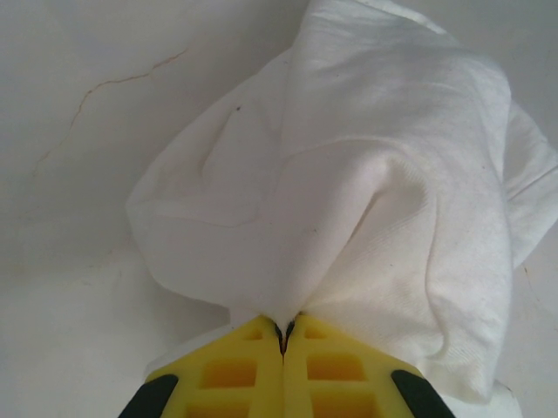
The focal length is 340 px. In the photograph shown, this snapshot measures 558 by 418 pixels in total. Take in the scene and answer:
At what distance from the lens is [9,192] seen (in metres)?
0.200

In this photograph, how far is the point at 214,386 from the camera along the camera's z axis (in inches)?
2.60

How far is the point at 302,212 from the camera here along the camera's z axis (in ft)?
0.386

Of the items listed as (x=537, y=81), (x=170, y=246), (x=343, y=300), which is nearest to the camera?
(x=343, y=300)

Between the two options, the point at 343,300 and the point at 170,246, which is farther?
the point at 170,246

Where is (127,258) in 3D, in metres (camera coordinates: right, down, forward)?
(-0.092, 0.030, 0.206)

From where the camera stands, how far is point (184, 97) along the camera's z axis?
0.228m

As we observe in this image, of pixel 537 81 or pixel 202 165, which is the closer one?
pixel 202 165

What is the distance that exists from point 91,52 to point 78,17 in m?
0.025

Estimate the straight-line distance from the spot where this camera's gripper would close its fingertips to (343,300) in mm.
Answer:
26

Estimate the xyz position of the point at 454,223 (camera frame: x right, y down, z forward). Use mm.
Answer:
(64, 5, 125)

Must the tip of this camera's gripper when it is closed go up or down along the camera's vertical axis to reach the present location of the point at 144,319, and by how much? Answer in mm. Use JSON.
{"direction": "down", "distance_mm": 31}

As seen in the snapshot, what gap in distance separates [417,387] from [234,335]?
0.040 m

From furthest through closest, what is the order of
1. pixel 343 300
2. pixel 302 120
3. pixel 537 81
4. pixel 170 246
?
pixel 537 81, pixel 170 246, pixel 302 120, pixel 343 300

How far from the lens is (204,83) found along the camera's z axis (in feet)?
0.761

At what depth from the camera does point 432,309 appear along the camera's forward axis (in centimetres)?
11.9

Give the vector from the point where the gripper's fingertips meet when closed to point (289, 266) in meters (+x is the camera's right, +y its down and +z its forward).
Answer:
(0.001, -0.017, 0.013)

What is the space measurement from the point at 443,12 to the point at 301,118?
21.7cm

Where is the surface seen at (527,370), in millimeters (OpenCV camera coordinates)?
(176, 115, 242)

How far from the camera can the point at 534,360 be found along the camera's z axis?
244 mm

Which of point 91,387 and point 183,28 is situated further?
point 183,28

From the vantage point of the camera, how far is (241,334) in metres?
0.079

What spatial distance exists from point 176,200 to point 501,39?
0.966ft

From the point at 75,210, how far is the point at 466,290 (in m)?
0.210

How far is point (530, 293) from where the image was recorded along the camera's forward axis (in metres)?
0.251

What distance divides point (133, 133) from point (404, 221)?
178 millimetres

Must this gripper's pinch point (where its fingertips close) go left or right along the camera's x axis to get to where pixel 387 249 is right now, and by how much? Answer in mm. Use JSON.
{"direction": "right", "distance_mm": 34}
